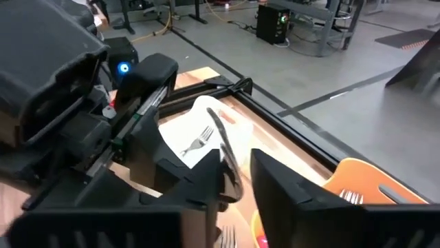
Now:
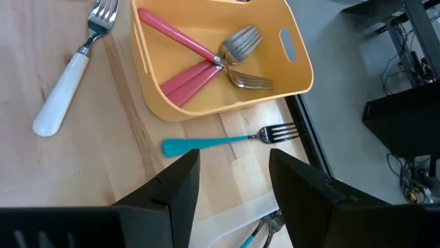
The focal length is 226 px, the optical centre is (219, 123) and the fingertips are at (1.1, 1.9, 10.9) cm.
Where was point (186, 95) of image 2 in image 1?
out of view
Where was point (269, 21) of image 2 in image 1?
[361, 183]
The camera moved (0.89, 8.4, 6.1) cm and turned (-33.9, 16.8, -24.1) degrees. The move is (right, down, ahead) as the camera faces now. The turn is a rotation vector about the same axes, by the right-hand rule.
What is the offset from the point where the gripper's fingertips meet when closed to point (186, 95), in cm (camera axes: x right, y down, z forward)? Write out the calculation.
Match in image 1: out of view, so can't triangulate
Estimated depth ≈ 25.3 cm
Right of the camera = (x − centre x) × depth / focal length = (186 − 219) × 25.3 / 226 = -3.7 cm
Down from the camera = (y − centre y) × depth / focal length = (95 − 123) × 25.3 / 226 = -3.1 cm
Offset = (right, down, depth) − fingertips = (-3.7, -3.1, 25.3) − (1.1, 1.9, 10.9) = (-4.8, -5.0, 14.4) cm
If I closed now, would that point be between the fingertips? no
